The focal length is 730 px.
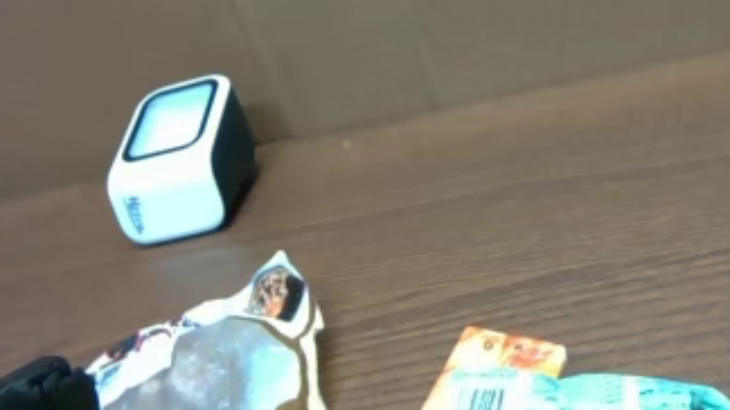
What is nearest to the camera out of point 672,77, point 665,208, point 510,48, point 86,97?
point 665,208

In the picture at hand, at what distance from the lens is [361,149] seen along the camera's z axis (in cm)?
63.9

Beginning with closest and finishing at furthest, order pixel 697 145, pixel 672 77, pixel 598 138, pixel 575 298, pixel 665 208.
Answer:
pixel 575 298 < pixel 665 208 < pixel 697 145 < pixel 598 138 < pixel 672 77

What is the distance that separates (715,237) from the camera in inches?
14.87

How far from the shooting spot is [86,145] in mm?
797

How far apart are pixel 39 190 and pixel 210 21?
308mm

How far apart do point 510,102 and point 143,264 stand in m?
0.322

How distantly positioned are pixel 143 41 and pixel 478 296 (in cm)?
44.7

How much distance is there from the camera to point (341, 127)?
0.695 meters

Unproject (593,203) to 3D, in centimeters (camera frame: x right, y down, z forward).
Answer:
(14.4, 0.0, 44.5)

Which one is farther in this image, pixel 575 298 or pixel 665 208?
pixel 665 208

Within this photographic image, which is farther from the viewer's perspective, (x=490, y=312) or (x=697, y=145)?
(x=697, y=145)

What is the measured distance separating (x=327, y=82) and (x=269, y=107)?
6.8 cm

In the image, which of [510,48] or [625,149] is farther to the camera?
[510,48]

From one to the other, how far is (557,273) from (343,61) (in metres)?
0.331

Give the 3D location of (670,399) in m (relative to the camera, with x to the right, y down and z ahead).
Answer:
(0.100, 0.064, 0.235)

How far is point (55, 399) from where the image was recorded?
9.7 centimetres

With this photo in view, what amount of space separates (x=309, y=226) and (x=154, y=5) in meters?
0.276

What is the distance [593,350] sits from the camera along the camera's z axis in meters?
0.347

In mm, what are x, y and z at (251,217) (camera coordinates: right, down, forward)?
(-87, 8, 600)

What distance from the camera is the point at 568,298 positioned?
1.257 feet

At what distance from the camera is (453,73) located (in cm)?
63.5

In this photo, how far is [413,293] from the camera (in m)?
0.438
